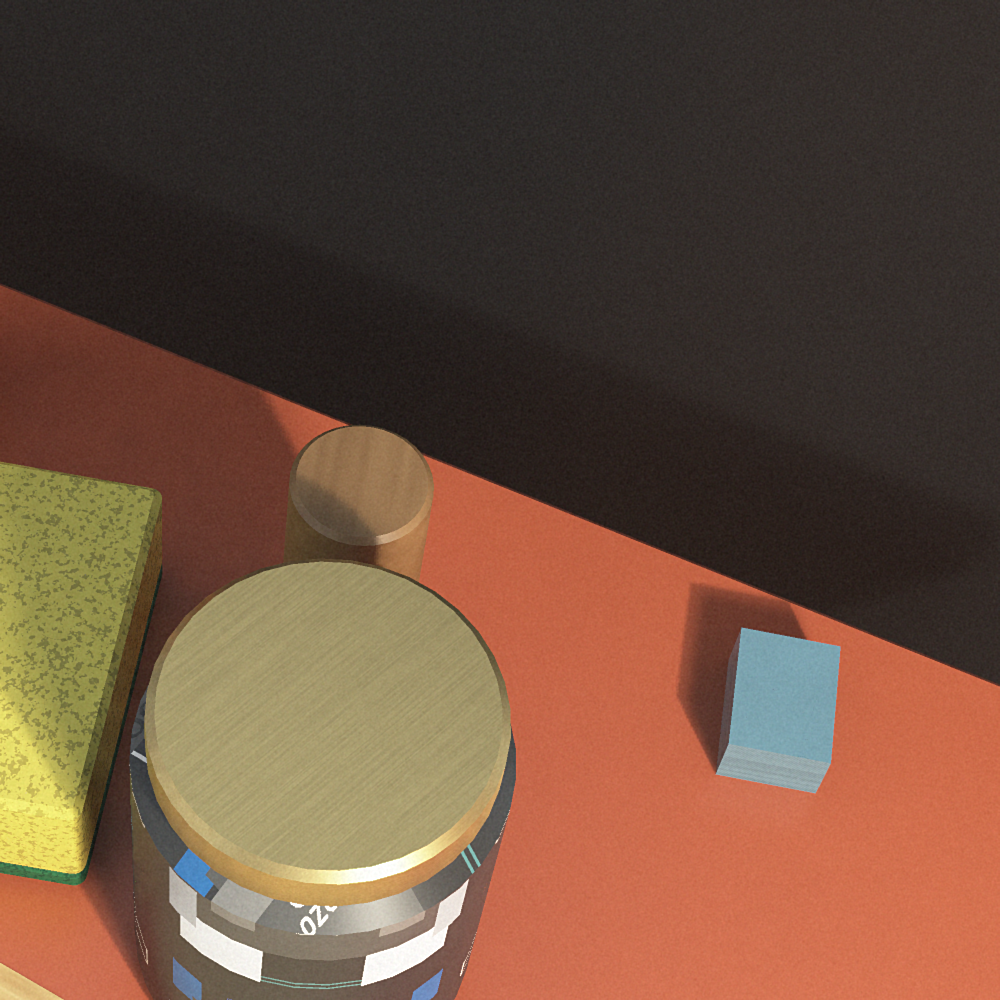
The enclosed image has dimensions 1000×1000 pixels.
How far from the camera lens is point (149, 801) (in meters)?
0.50

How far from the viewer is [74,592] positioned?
23.18 inches

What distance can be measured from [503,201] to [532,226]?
0.01 m

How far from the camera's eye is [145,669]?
0.62m

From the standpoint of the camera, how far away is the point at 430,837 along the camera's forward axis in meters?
0.48

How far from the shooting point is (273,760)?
0.48 m

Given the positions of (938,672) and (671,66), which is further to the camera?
(671,66)

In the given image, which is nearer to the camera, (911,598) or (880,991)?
(880,991)

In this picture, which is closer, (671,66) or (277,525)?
(277,525)

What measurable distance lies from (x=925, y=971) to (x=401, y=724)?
18.4 cm

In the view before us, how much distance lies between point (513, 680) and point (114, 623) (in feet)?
0.37

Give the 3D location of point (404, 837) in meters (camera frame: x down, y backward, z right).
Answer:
(0.068, -0.479, -0.019)

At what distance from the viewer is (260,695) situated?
0.49 m

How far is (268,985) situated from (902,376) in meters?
0.41

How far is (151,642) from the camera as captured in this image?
2.064ft

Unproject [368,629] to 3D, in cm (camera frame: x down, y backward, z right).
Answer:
(2.7, -50.4, -2.8)

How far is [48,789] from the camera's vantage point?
1.835 feet
